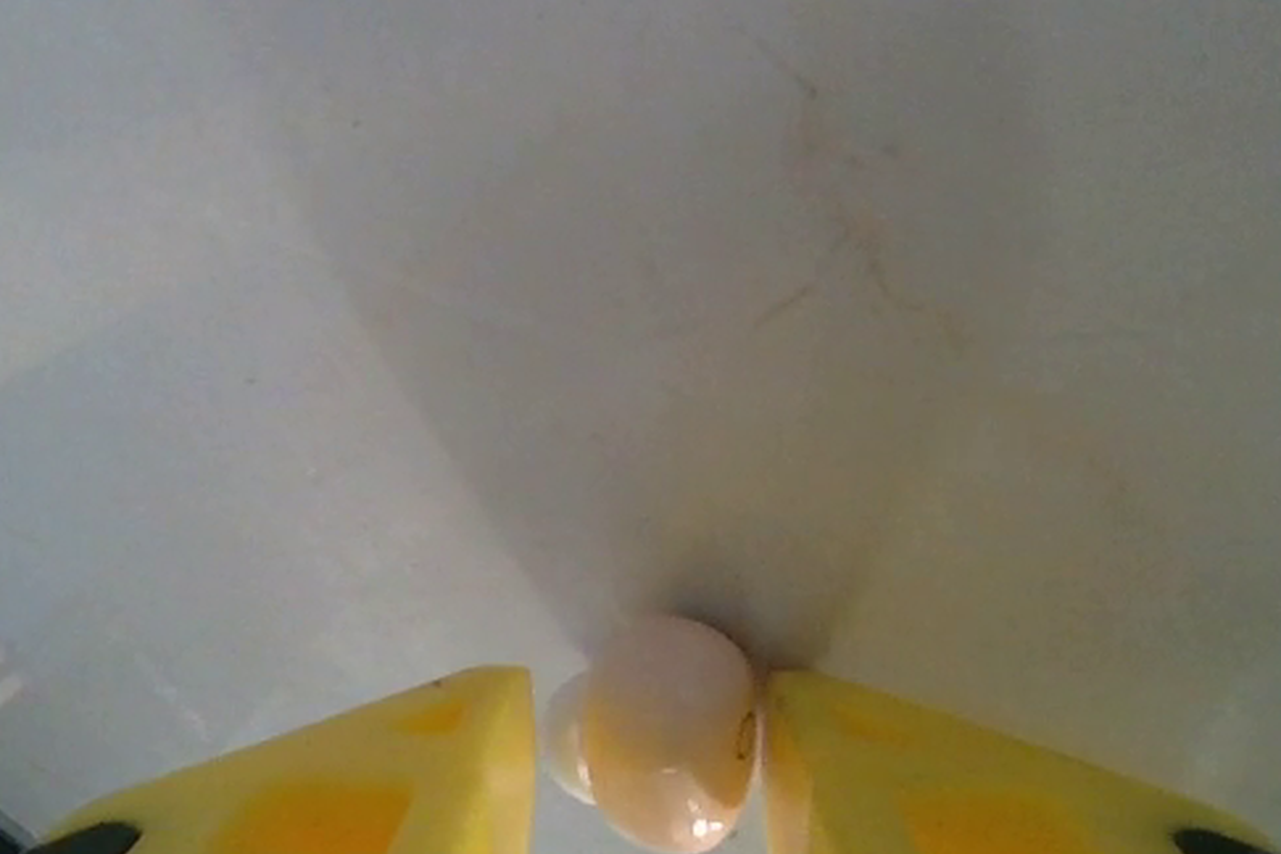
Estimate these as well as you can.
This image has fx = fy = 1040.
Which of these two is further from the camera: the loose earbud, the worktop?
The loose earbud.

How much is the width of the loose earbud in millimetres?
16 millimetres.

